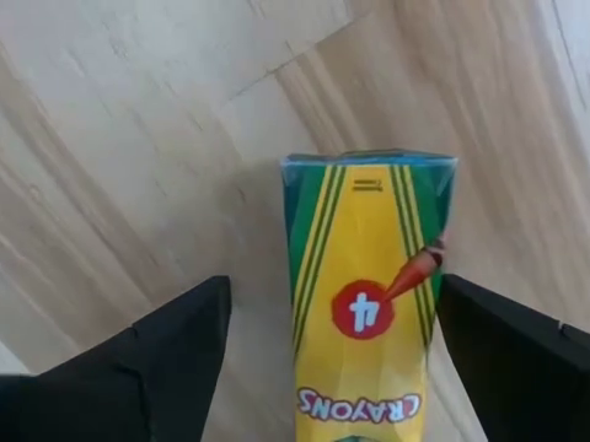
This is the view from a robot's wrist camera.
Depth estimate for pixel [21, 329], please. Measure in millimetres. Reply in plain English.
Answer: Maybe 111 millimetres.
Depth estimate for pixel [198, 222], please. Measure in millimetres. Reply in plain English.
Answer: Maybe 102 millimetres.
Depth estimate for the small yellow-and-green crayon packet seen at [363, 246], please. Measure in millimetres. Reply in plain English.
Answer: Maybe 81 millimetres.
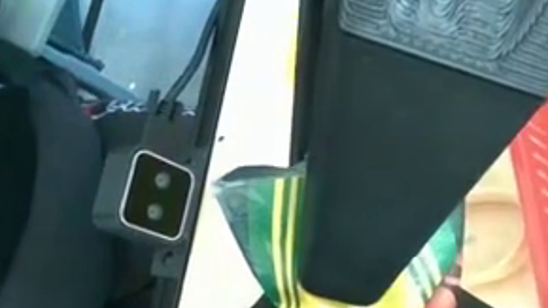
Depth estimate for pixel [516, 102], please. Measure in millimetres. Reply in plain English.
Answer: Maybe 63 millimetres.
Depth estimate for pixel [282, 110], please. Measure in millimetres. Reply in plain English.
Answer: Maybe 355 millimetres.
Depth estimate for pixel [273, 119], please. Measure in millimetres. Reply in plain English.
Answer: Maybe 357 millimetres.
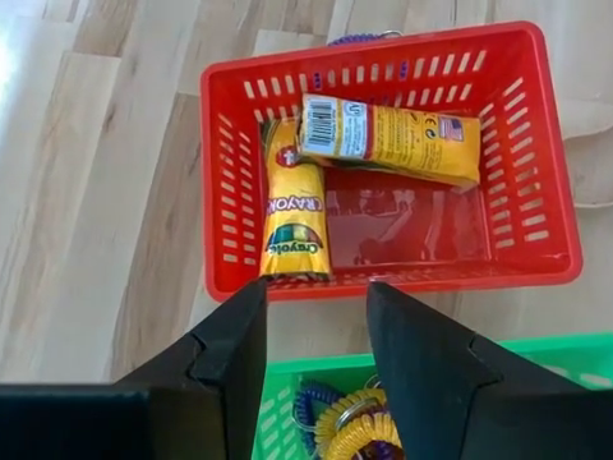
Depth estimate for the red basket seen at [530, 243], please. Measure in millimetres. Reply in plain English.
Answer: Maybe 190 millimetres.
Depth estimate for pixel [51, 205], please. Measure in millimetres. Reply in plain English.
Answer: Maybe 252 millimetres.
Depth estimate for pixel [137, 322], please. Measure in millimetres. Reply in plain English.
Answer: Maybe 236 millimetres.
